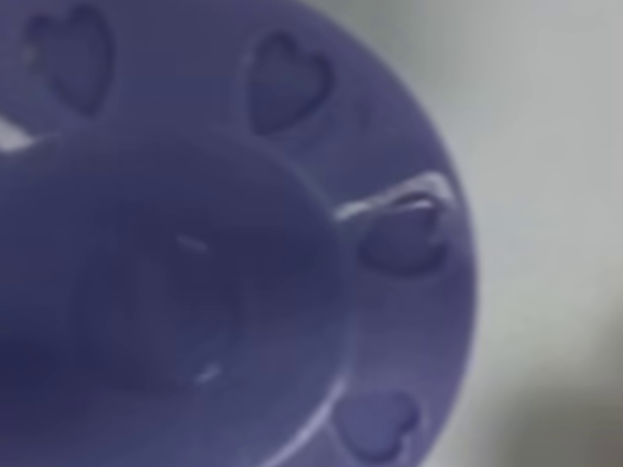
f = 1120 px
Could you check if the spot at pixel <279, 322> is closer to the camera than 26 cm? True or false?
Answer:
True.
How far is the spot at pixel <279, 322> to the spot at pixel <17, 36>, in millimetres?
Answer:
41 mm.
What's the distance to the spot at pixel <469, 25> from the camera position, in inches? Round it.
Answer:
7 in.
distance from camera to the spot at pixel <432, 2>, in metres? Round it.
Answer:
0.17 m.
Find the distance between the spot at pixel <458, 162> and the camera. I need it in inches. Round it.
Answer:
7 in.
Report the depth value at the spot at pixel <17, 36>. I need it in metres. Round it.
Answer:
0.11 m.
